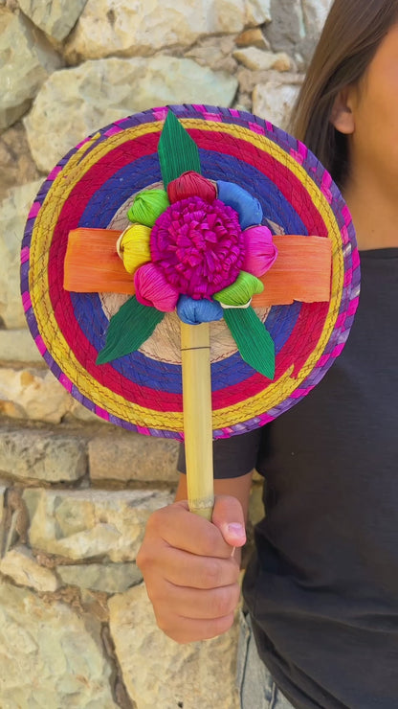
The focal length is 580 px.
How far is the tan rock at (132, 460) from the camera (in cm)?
91.6
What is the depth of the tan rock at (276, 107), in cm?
89.7
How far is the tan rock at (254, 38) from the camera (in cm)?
89.3
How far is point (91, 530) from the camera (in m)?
0.904
